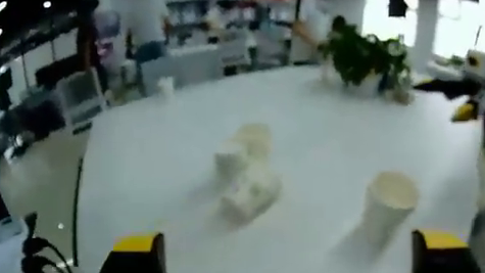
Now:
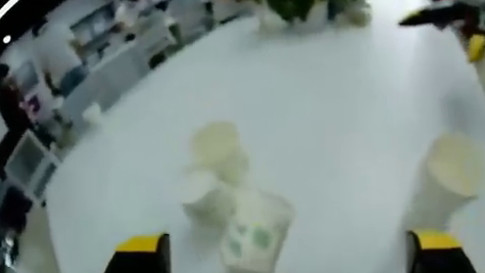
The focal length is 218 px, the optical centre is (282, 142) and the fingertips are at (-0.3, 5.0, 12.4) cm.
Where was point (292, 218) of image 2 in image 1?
[280, 198]
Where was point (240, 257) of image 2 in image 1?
[234, 195]
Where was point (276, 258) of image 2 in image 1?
[257, 214]
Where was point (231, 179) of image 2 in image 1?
[253, 154]
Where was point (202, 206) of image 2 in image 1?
[227, 160]
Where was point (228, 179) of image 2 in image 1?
[251, 154]
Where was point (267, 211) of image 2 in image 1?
[266, 178]
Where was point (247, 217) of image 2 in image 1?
[252, 175]
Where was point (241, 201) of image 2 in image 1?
[253, 166]
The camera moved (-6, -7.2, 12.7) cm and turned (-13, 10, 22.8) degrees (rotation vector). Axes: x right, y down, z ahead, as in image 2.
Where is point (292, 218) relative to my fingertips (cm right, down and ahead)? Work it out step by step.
Same point in image 1: (280, 198)
Lens distortion: small
Corrected for the turn = (280, 198) rotated by (13, -10, -22.8) degrees = (255, 153)
Parallax in y = 153 - 218 = -65 px
Pixels from centre = 153 - 142 = 11 px
Depth = (focal length * move down - pixels from centre * move ahead) / parallax = (218 * (-7.2) - 11 * 12.7) / (-65) = (-1569.6 - 139.7) / (-65) = -1709.3 / (-65) = 26.3 cm
Right of the camera ≈ 1.3 cm
Down from the camera ≈ 9.6 cm
Offset = (right, down, depth) - fingertips = (1.3, 9.6, 26.3) - (-0.3, 5.0, 12.4) = (1.6, 4.6, 13.9) cm
Between the fingers? no
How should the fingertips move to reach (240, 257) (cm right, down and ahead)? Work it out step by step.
Same point in image 1: (234, 195)
Lens distortion: too large to triangulate
Depth by eye ≈ 18.9 cm
Right of the camera ≈ -4.1 cm
Down from the camera ≈ 11.2 cm
Offset = (right, down, depth) - fingertips = (-4.1, 11.2, 18.9) - (-0.3, 5.0, 12.4) = (-3.8, 6.2, 6.5) cm
Between the fingers? no
